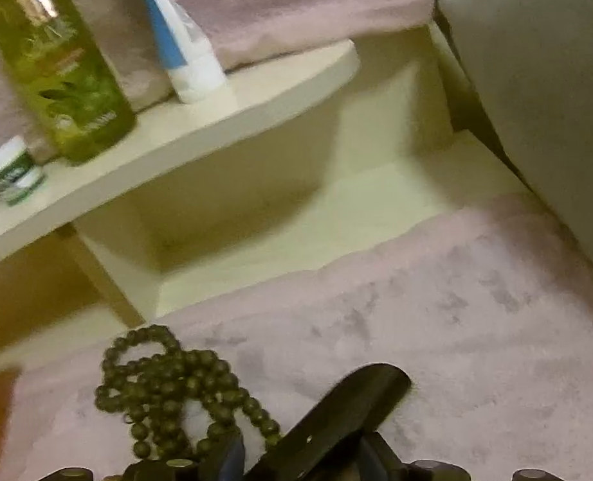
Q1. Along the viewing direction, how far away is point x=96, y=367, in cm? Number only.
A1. 26.2

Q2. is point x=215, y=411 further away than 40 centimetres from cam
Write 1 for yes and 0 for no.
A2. 0

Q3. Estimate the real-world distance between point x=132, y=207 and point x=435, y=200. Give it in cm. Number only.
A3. 19.6

